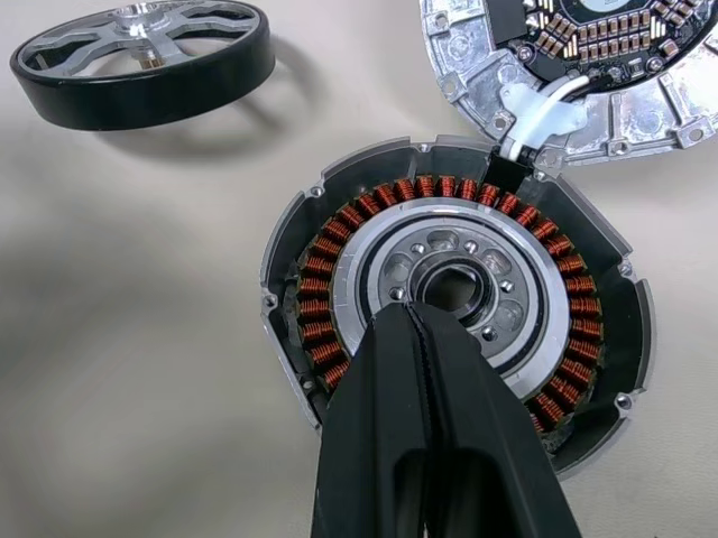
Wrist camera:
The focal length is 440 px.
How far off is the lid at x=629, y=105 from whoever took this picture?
About 113 mm.

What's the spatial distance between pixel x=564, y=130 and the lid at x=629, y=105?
About 16 mm.

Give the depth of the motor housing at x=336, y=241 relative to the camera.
About 120 mm.

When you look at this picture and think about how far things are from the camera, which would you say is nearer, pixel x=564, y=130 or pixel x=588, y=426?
Pixel x=588, y=426.

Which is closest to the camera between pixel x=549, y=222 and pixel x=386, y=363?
Pixel x=386, y=363.

